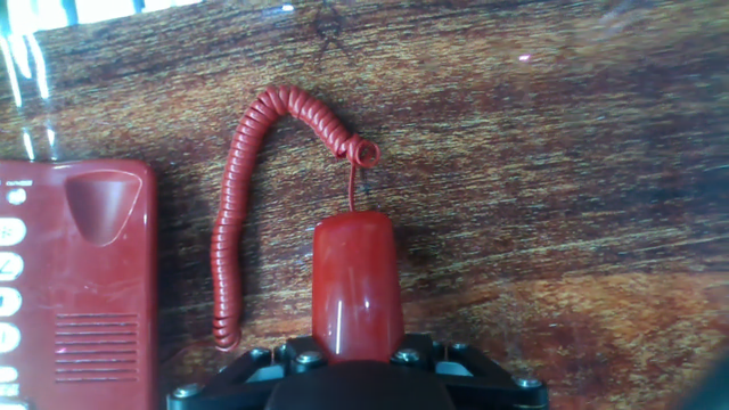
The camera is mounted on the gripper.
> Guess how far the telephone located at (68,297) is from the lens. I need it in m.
0.272m.
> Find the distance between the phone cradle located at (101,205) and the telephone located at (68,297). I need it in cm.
5.1cm.
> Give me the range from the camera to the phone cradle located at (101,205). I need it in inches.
11.0in.
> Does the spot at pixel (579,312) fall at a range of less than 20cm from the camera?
No.
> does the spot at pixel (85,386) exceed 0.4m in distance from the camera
No.
